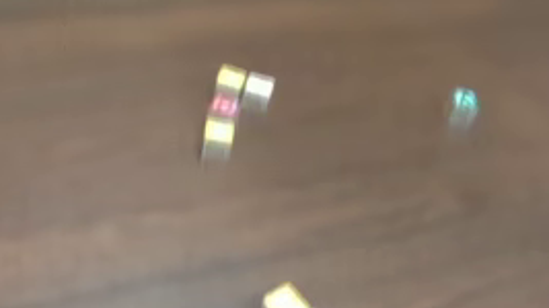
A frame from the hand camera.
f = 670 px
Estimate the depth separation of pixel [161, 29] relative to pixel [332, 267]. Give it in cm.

23.5 centimeters

